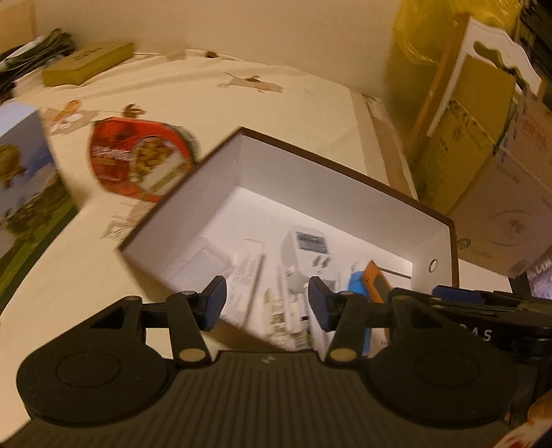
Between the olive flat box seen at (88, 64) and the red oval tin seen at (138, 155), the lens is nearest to the red oval tin.
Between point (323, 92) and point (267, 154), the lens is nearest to point (267, 154).
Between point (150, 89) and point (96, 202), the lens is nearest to point (96, 202).
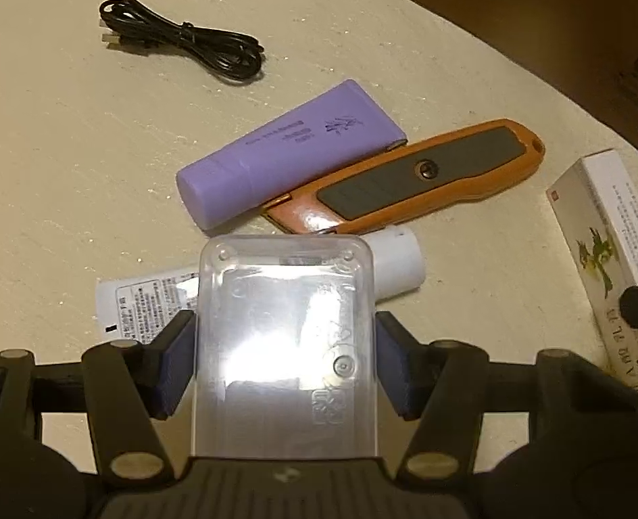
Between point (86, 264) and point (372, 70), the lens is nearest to point (86, 264).
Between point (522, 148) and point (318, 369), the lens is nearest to point (318, 369).
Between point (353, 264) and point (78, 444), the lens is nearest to point (353, 264).
